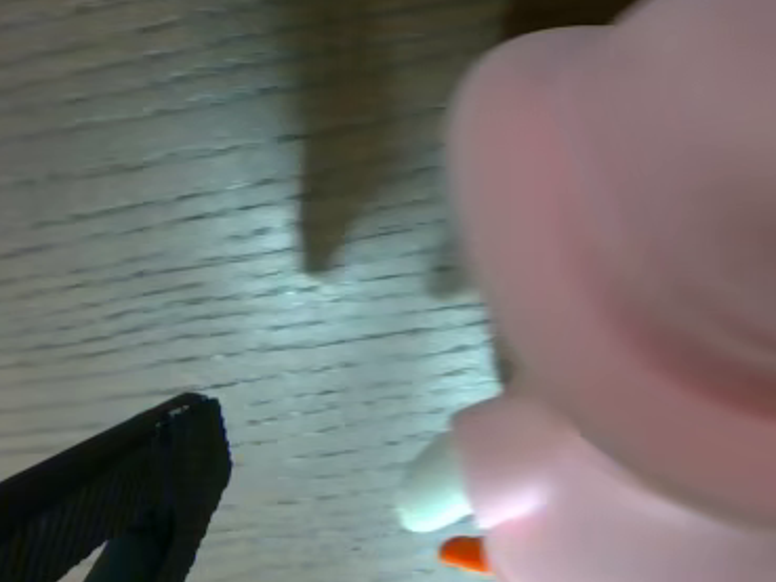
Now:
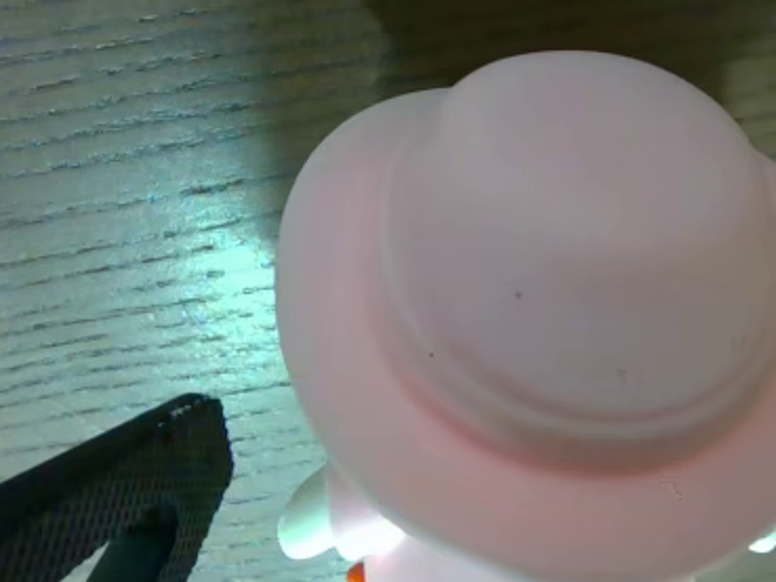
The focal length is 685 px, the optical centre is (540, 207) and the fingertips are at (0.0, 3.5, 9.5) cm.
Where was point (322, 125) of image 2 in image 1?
[423, 67]
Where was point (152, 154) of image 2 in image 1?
[251, 98]
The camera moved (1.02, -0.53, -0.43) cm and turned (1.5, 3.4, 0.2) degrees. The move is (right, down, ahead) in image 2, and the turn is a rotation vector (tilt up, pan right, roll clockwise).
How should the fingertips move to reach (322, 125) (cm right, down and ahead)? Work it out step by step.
Same point in image 1: (423, 67)
Lens distortion: small
With the camera's turn undone = (423, 67) rotated by (-1.5, -3.4, -0.2) degrees = (381, 85)
Disparity in x = 381 - 322 = 59 px
Pixels from centre = 381 - 540 = -159 px
Depth = (focal length × move right - pixels from centre × move ahead) / disparity = (685 × 1.02 - (-159) × (-0.43)) / 59 = (698.7 - 68.37) / 59 = 630.33 / 59 = 10.7 cm
Right of the camera = (x - centre x) × depth / focal length = (322 - 540) × 10.7 / 685 = -3.4 cm
Down from the camera = (y - centre y) × depth / focal length = (125 - 207) × 10.7 / 685 = -1.3 cm
Offset = (right, down, depth) - fingertips = (-3.4, -1.3, 10.7) - (0.0, 3.5, 9.5) = (-3.4, -4.8, 1.2) cm
Between the fingers? no
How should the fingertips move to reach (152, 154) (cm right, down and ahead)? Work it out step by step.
Same point in image 1: (251, 98)
Lens distortion: small
With the camera's turn undone = (251, 98) rotated by (-1.5, -3.4, -0.2) degrees = (203, 115)
Disparity in x = 203 - 152 = 51 px
Pixels from centre = 203 - 540 = -337 px
Depth = (focal length × move right - pixels from centre × move ahead) / disparity = (685 × 1.02 - (-337) × (-0.43)) / 51 = (698.7 - 144.91) / 51 = 553.79 / 51 = 10.9 cm
Right of the camera = (x - centre x) × depth / focal length = (152 - 540) × 10.9 / 685 = -6.2 cm
Down from the camera = (y - centre y) × depth / focal length = (154 - 207) × 10.9 / 685 = -0.8 cm
Offset = (right, down, depth) - fingertips = (-6.2, -0.8, 10.9) - (0.0, 3.5, 9.5) = (-6.2, -4.3, 1.4) cm
Between the fingers? no
